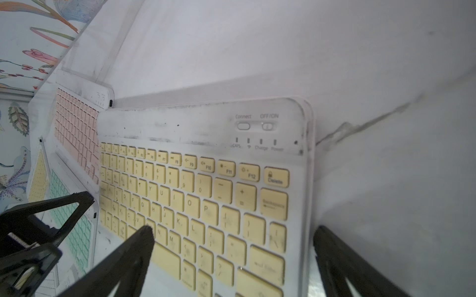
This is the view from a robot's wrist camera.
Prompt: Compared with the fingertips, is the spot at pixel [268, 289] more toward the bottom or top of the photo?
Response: bottom

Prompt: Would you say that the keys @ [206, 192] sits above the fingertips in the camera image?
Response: yes

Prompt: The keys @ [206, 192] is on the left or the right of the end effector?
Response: left

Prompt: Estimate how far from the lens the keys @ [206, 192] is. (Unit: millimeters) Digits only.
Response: 118

